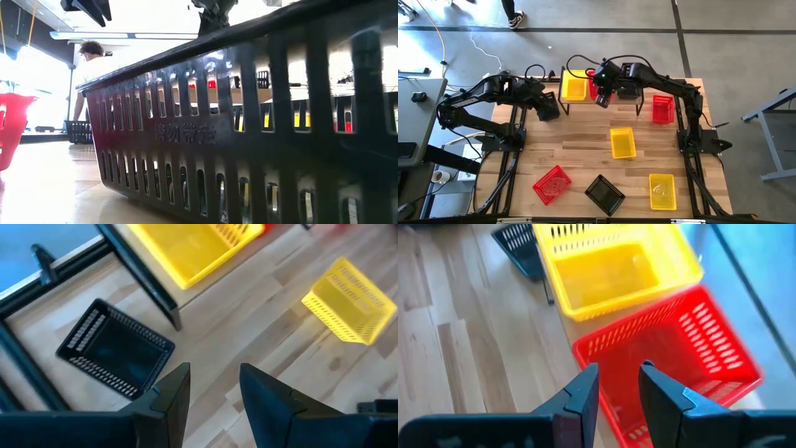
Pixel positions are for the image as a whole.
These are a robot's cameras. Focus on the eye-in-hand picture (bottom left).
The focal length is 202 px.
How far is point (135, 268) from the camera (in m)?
0.228
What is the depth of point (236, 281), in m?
0.430
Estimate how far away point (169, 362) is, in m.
0.383
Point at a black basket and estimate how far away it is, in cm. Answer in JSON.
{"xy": [115, 355], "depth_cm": 37.1}
